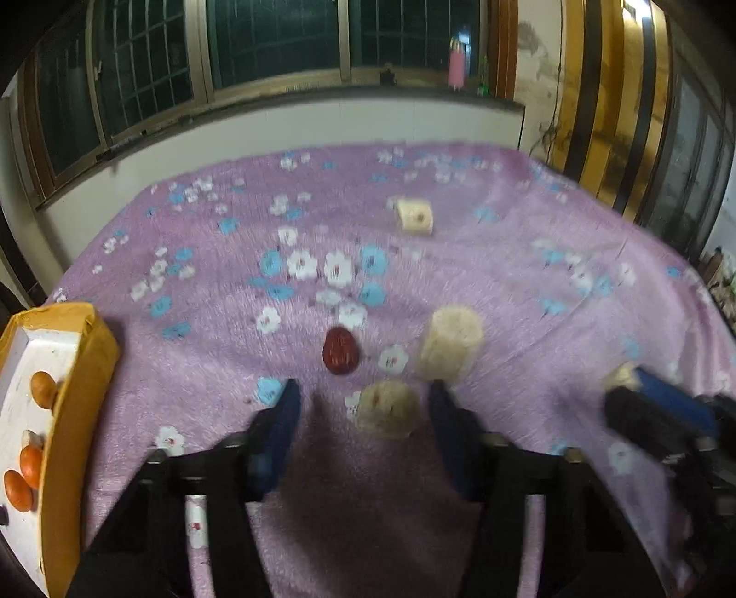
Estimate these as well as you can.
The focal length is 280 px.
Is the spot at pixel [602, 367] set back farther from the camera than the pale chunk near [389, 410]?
yes
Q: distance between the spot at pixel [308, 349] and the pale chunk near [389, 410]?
6.7 cm
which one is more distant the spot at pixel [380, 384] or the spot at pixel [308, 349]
the spot at pixel [308, 349]
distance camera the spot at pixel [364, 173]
35.0 cm
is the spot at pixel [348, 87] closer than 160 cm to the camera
yes
